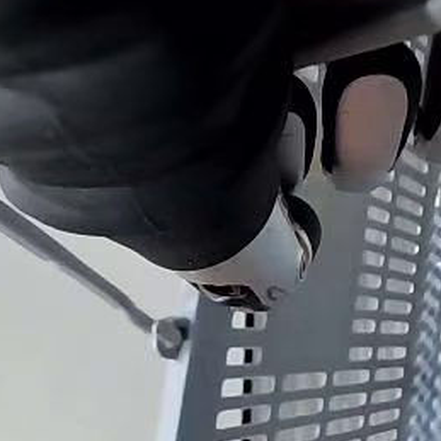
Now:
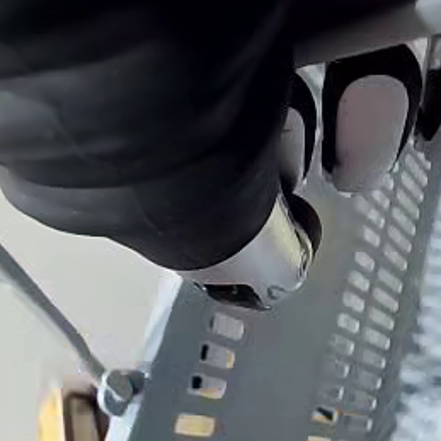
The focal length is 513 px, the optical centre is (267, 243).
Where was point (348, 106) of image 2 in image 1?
on the gripper
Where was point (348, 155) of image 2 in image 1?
on the gripper
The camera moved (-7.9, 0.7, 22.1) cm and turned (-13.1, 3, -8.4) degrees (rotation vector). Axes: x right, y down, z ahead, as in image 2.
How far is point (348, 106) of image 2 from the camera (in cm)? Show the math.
Same point in image 1: it moves with the camera, so can't triangulate
Depth ≈ 9.2 cm
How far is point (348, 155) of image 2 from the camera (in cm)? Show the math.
Same point in image 1: it moves with the camera, so can't triangulate
Depth ≈ 10.4 cm
